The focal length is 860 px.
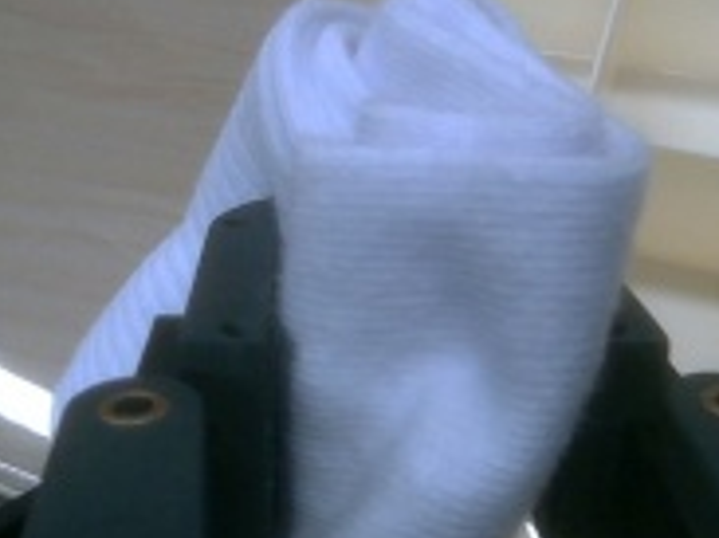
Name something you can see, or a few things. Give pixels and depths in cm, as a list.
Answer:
- bunched white cloth (438,253): 7.7 cm

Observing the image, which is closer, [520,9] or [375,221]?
[375,221]

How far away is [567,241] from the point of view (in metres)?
0.075

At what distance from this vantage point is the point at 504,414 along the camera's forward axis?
0.078m

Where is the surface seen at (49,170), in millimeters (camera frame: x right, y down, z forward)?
(-99, -31, 266)

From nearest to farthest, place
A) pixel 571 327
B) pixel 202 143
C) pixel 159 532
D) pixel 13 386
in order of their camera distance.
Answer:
pixel 159 532
pixel 571 327
pixel 13 386
pixel 202 143

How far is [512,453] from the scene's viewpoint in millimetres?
77

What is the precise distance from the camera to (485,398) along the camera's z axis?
79 millimetres

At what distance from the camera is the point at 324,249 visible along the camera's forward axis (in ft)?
0.261

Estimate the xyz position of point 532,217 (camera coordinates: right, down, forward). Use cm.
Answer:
(1.5, -0.5, 7.5)

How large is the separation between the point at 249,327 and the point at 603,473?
3.5 cm

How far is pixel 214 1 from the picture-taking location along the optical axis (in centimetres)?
29.0

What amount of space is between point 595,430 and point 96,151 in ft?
0.723

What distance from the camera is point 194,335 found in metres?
0.075

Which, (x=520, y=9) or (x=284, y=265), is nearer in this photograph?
(x=284, y=265)

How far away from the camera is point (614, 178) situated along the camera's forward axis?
0.247 feet
